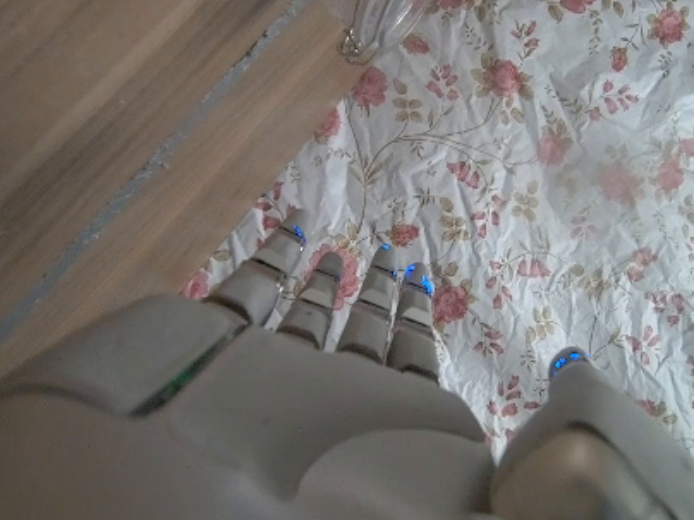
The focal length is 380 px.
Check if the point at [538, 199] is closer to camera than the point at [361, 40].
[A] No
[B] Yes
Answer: [A] No
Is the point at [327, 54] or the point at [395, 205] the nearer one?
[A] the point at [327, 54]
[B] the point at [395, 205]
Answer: [A] the point at [327, 54]
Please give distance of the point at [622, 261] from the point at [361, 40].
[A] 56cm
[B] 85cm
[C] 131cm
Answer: [A] 56cm
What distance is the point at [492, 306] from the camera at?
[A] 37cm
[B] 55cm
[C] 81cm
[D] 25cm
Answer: [B] 55cm
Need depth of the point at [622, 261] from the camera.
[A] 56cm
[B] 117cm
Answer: [A] 56cm
